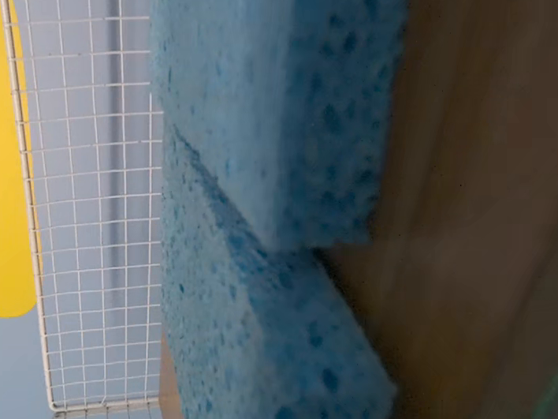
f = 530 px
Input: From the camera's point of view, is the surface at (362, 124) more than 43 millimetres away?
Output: yes
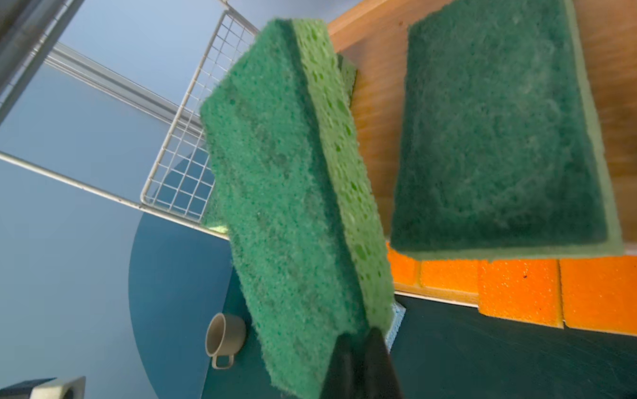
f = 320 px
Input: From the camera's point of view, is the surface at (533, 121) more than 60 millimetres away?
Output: yes
